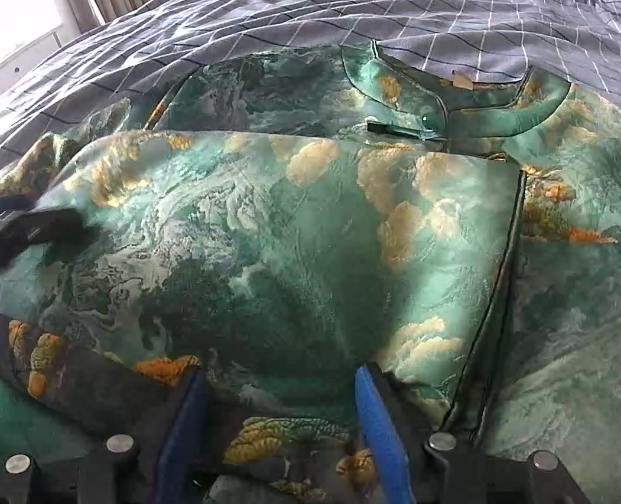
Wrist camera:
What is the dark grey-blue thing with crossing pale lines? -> It is a checked fabric, like a bed cover.
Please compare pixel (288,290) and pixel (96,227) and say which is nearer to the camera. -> pixel (288,290)
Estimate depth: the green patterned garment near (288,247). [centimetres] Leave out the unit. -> 13.5
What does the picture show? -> A green patterned garment with orange and cream cloud-like designs is spread out on a checked cloth, with a gripper's blue-padded fingers in front of it.
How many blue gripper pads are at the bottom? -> Two blue pads
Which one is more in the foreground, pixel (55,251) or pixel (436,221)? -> pixel (436,221)
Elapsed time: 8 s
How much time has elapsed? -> 8 seconds have elapsed.
